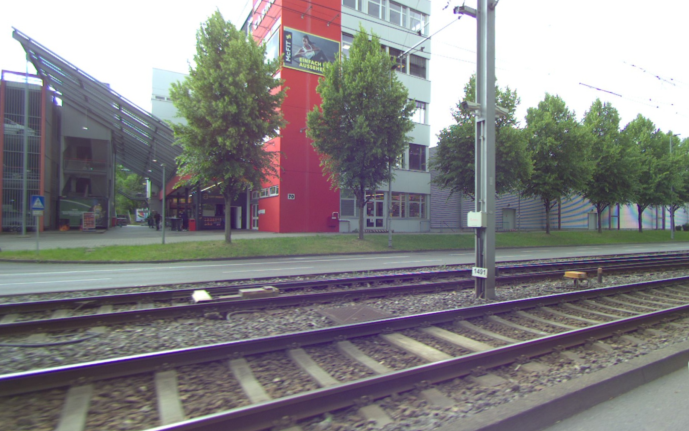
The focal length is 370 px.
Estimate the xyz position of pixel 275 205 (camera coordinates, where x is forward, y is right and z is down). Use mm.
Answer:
(28899, -5370, -772)

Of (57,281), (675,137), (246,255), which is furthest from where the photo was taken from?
(675,137)

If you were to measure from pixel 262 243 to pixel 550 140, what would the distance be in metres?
25.3

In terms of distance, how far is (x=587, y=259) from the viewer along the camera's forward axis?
12744 mm

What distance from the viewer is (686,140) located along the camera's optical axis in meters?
47.0

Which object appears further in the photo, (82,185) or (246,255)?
(82,185)

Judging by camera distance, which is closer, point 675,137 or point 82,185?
point 82,185

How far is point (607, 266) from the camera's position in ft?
35.4

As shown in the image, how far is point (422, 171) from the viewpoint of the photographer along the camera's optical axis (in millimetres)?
35979

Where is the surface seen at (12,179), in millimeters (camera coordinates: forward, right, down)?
(28185, -24990, -2645)

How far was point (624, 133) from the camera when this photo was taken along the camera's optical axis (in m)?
37.7

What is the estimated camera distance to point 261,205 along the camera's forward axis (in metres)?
31.9

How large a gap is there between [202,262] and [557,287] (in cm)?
1166

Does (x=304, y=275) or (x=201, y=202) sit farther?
(x=201, y=202)

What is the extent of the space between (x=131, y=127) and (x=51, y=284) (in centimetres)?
3024

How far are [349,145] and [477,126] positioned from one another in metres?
16.3

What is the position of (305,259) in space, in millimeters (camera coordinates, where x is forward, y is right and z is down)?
(15540, -1613, 1746)

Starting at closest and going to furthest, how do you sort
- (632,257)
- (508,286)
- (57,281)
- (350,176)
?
(508,286), (57,281), (632,257), (350,176)

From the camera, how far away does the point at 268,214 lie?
3032 centimetres

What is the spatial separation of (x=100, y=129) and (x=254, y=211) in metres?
17.2

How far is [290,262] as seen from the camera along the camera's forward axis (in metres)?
13.6

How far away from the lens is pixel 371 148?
70.0ft

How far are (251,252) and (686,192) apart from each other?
55.2 m
